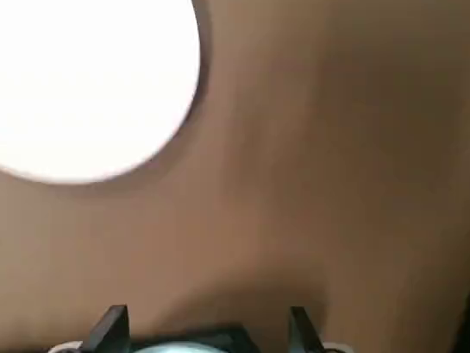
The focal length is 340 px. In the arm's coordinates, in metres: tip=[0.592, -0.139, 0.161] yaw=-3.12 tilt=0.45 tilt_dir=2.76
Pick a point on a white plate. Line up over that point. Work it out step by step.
White plate: pixel (75, 81)
Spot straight below the gripper: (147, 215)
Gap right in the image ≈ -0.044 m
Gap up in the image ≈ 0.109 m
Image right, in the arm's axes = (cos(yaw), sin(yaw)) = (cos(-3.12), sin(-3.12)) = (-1.000, -0.022)
Image up, in the arm's axes = (-sin(yaw), cos(yaw)) = (0.022, -1.000)
Move = gap right · image right + gap up · image up = -0.044 · (-1.000, -0.022) + 0.109 · (0.022, -1.000) = (0.046, -0.108) m
Target = tip + move = (0.592, -0.139) + (0.046, -0.108) = (0.638, -0.247) m
Distance to move = √(0.046² + (-0.108)²) = 0.117 m
Lined up already (within 0.02 m)? 0.117 ≥ 0.02, so no
